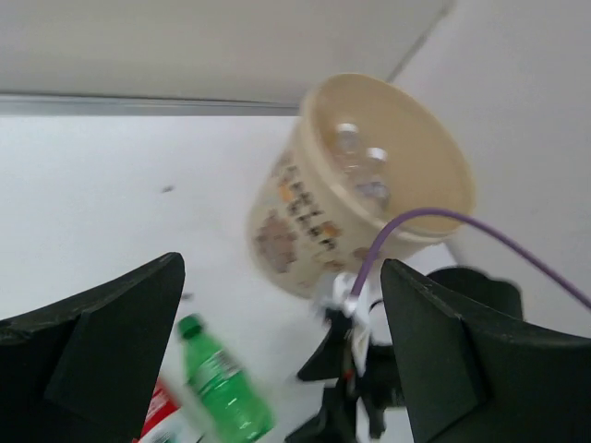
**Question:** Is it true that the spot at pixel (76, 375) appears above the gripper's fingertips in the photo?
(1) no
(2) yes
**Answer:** (1)

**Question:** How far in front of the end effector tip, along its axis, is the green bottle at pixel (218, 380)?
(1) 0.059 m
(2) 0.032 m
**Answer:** (2)

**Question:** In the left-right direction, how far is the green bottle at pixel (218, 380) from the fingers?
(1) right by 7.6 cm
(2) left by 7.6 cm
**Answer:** (2)

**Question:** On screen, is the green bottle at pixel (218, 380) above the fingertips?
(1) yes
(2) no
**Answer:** (2)

